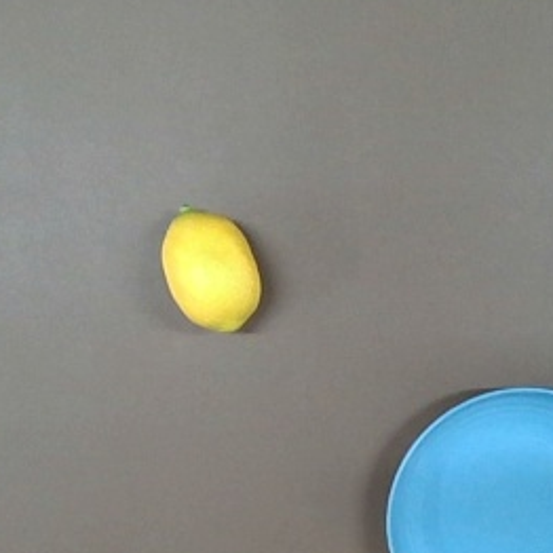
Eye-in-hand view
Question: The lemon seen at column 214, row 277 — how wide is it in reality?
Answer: about 6.2cm

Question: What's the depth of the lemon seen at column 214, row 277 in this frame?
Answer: about 55.1cm

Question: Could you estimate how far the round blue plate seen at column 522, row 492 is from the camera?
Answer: about 62.0cm

